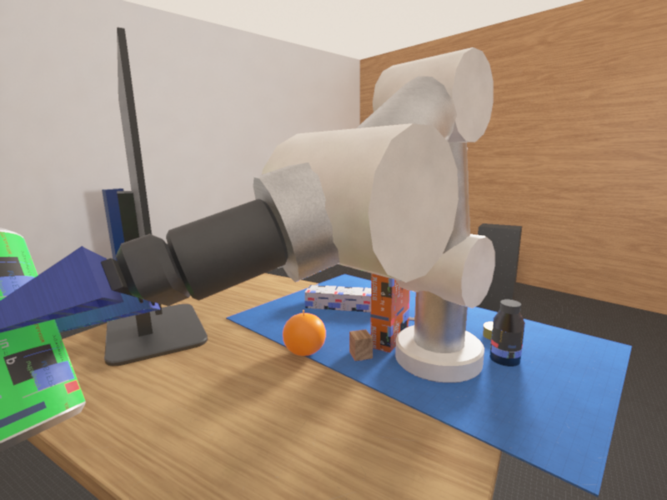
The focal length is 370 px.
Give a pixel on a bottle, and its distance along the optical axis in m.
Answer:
(507, 334), 0.591 m

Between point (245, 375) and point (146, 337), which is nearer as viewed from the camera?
point (245, 375)

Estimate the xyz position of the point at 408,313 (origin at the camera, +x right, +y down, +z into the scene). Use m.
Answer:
(0.143, 0.122, 0.710)

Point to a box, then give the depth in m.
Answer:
(338, 298), 0.827 m

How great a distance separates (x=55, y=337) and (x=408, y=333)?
0.521m

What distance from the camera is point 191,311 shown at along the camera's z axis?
821 mm

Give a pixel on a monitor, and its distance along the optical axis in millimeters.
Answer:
(175, 318), 783 millimeters

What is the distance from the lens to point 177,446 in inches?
17.59

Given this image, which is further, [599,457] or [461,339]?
[461,339]

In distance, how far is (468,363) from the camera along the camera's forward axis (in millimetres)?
554

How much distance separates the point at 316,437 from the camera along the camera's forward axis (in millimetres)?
459

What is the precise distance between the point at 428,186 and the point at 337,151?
0.067 metres

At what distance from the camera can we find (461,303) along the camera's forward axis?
53.5 centimetres

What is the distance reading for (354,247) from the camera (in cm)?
23.8

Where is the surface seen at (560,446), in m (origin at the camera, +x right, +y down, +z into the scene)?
(0.266, 0.230, 0.435)

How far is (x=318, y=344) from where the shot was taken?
623mm

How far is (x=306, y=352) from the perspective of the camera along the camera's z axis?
61.9cm

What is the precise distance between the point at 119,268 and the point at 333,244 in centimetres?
12.7

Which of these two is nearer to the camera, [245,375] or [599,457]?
[599,457]

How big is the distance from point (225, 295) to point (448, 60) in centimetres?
73.6

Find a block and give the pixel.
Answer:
(360, 345)
